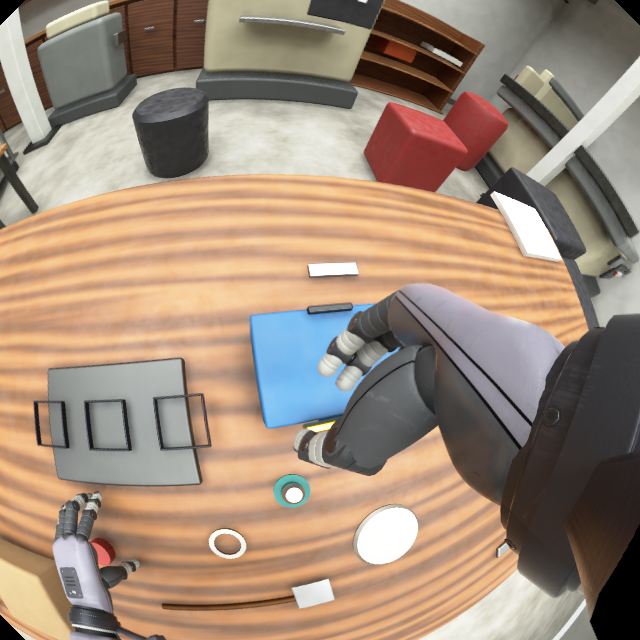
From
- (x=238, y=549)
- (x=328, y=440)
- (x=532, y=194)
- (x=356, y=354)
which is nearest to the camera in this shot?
(x=328, y=440)

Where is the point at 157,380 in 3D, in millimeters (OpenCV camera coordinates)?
(-223, 83, 305)

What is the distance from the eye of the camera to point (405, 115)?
129.7 centimetres

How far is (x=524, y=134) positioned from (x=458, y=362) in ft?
11.032

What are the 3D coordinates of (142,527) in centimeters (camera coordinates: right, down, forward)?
(-25.8, 30.1, 23.2)

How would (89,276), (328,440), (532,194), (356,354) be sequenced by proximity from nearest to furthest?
(328,440) → (356,354) → (89,276) → (532,194)

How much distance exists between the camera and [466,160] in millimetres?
2114

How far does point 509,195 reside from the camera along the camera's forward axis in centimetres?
132.1

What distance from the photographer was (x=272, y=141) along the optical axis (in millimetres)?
1652

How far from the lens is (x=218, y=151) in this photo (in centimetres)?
149.7

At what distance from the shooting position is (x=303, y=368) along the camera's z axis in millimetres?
301

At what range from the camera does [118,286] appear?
0.340 metres

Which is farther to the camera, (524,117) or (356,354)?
(524,117)

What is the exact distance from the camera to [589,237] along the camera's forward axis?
137.0 centimetres

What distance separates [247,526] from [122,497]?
19.1 cm

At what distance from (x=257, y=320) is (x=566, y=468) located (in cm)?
30.5

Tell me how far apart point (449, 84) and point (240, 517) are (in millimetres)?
4964

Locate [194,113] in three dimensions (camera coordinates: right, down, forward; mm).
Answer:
(-688, -1132, 1005)

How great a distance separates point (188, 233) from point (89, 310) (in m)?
0.220

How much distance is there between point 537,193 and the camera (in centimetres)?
121.4

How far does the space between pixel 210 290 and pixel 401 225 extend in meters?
0.413

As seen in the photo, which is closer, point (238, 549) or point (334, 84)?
point (238, 549)

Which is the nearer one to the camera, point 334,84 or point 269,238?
point 269,238
